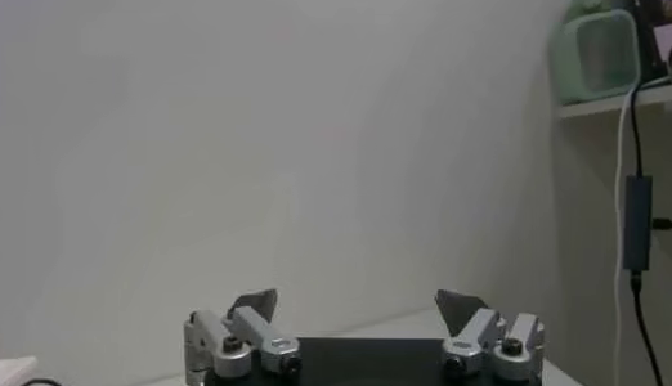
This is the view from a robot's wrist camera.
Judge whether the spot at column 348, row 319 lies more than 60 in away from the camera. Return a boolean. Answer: false
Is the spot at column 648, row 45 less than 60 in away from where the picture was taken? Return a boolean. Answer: true
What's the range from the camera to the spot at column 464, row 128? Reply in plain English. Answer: Roughly 27.5 in from the viewpoint.
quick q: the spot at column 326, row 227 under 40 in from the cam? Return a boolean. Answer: true
